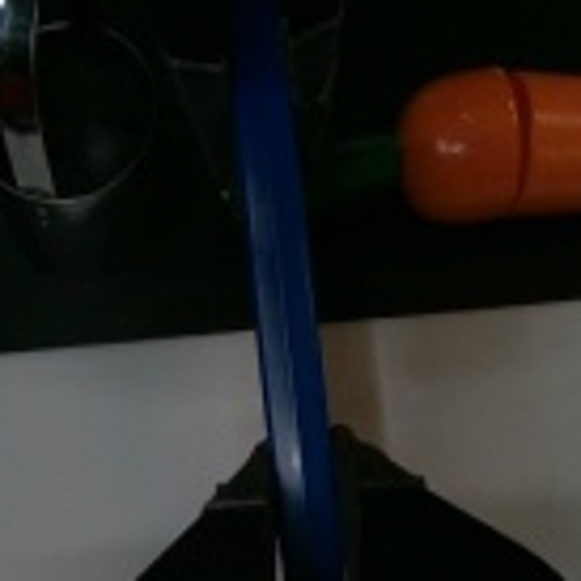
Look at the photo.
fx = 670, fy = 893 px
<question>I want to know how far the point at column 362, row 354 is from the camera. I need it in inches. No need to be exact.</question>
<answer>Estimated at 8in.</answer>
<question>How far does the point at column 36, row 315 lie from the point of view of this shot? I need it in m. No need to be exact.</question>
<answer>That's 0.20m.</answer>
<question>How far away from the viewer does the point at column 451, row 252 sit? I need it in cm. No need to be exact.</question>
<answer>Roughly 22cm.</answer>
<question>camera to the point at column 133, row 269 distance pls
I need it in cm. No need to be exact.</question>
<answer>Looks like 21cm.</answer>
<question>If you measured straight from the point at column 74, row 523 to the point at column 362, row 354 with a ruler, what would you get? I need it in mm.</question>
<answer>roughly 93mm</answer>
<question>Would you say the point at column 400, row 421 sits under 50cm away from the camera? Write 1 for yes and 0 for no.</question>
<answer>1</answer>
